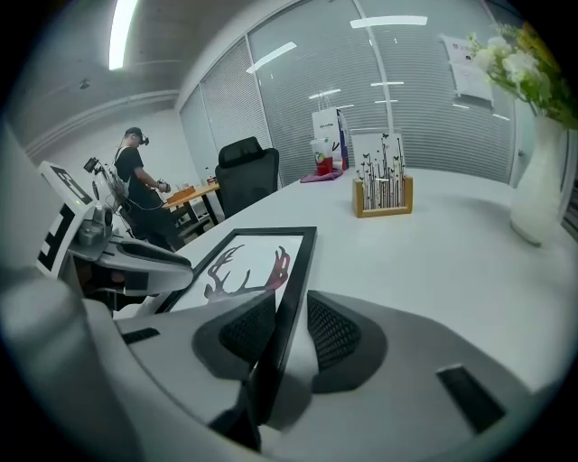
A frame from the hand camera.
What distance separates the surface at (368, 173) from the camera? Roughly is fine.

20 cm

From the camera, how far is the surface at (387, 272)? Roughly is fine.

12 cm

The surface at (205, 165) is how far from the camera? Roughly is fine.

224 cm

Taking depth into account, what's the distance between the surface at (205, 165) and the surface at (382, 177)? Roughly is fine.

296 cm

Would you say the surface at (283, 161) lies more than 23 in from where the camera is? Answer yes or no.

yes

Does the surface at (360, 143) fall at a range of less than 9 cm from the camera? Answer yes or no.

no

